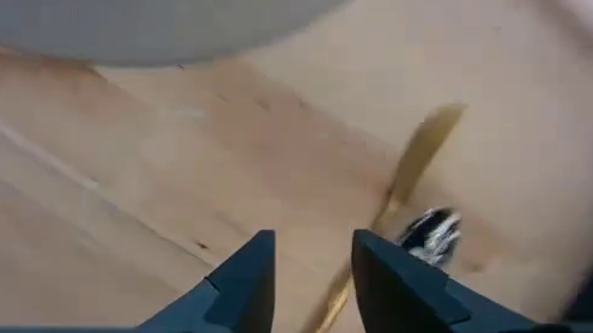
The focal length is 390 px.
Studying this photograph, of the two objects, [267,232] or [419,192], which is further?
[419,192]

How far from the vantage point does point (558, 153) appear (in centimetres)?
22.6

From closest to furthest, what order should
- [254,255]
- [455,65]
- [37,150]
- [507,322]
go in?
[507,322]
[254,255]
[37,150]
[455,65]

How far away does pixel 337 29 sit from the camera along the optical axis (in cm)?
20.7

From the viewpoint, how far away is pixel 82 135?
192 millimetres

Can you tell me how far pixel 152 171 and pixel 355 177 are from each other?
4.15 inches

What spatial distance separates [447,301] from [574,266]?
0.718 feet

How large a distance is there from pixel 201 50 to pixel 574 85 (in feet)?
0.68

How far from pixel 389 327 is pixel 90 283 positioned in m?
0.17

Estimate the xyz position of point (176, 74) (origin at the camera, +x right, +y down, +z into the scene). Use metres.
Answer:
(-0.060, -0.046, 0.197)

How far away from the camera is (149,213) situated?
0.647 ft

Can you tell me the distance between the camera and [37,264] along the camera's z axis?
190 mm

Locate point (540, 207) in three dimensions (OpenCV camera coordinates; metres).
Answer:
(0.141, 0.024, 0.225)

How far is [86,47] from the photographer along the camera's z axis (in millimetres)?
191

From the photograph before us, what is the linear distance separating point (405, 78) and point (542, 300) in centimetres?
15.3

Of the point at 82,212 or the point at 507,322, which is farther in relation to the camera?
the point at 82,212

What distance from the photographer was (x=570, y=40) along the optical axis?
225 mm

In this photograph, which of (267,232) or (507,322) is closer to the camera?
(507,322)

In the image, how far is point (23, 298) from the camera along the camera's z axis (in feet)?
0.62

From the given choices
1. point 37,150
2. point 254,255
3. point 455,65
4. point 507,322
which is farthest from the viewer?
point 455,65

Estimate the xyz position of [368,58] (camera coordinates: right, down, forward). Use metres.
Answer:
(0.038, -0.057, 0.210)

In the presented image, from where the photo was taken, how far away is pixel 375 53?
0.690 ft

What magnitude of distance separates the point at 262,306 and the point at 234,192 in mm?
126
